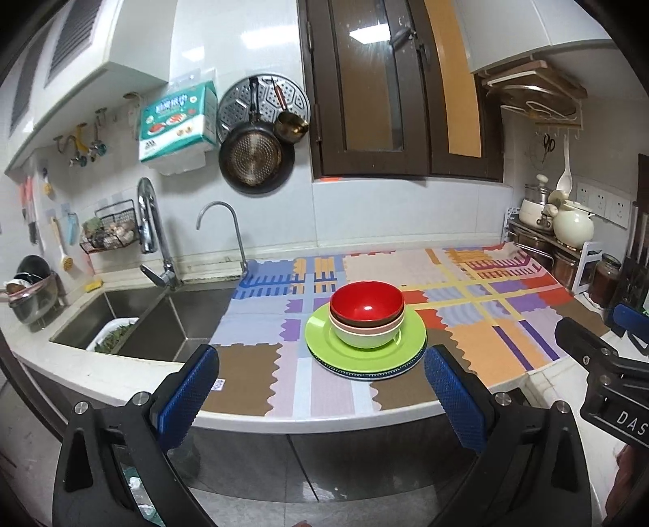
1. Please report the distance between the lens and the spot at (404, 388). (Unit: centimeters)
34.0 cm.
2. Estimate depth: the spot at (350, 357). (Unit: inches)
15.6 in.
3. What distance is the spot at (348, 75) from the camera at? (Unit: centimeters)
61.7 cm.
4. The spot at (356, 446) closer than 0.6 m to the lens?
Yes.
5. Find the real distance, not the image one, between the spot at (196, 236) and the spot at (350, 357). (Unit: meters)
0.673 m.
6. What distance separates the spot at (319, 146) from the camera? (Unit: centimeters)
73.3 cm.
